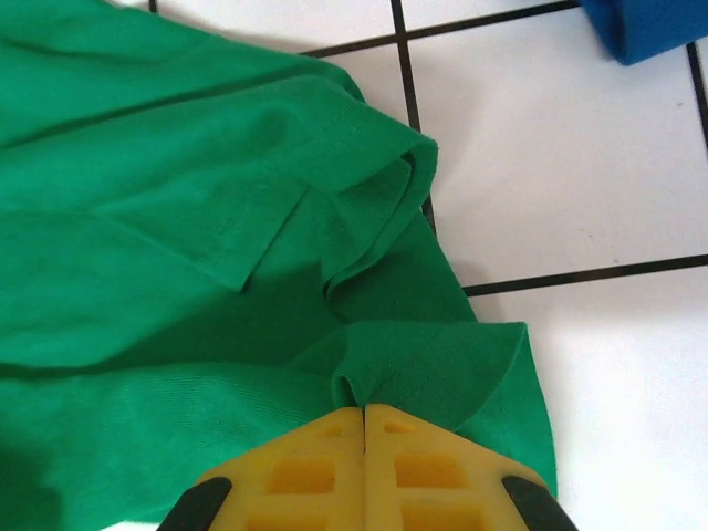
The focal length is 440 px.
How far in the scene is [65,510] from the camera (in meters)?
0.16

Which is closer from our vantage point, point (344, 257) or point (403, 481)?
point (403, 481)

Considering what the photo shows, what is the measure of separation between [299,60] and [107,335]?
13.2 centimetres

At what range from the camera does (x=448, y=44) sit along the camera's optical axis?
168 millimetres

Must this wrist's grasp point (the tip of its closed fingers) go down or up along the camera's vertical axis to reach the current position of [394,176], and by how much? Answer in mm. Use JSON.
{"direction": "up", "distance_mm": 68}

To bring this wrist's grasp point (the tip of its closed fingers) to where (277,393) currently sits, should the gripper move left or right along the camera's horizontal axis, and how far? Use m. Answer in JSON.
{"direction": "left", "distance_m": 0.027}

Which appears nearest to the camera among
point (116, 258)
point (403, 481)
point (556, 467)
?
point (403, 481)

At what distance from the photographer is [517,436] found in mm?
138

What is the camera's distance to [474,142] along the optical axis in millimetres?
164

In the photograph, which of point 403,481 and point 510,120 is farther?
point 510,120

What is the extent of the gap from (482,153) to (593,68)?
5.1cm

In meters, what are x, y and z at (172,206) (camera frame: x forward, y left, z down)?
(0.172, 0.072, -0.025)

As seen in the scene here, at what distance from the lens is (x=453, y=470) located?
6.9 cm

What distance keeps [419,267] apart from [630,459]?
0.10 metres

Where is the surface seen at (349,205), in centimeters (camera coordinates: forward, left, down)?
(15.9, 0.2, -2.4)

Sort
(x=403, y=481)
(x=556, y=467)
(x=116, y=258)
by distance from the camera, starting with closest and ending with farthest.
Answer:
(x=403, y=481), (x=556, y=467), (x=116, y=258)

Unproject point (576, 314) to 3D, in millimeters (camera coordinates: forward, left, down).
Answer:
(155, -80, 16)

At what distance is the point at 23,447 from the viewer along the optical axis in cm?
17.0

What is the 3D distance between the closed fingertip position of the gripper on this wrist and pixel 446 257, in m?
0.09

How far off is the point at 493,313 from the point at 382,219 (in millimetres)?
53

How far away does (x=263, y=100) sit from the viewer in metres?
0.16

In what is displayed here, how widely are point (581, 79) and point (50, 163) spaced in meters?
0.21

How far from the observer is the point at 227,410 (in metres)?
0.15

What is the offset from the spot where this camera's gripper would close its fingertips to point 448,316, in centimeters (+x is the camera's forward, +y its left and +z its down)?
(6.2, -3.2, -1.8)

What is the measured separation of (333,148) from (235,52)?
0.06 m

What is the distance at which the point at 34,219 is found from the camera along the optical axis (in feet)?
0.59
